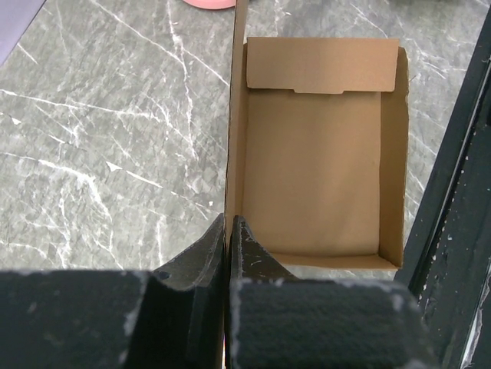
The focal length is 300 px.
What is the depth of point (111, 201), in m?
0.434
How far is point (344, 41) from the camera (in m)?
0.347
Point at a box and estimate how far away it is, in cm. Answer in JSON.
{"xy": [319, 121], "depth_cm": 39.0}
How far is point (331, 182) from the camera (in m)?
0.389
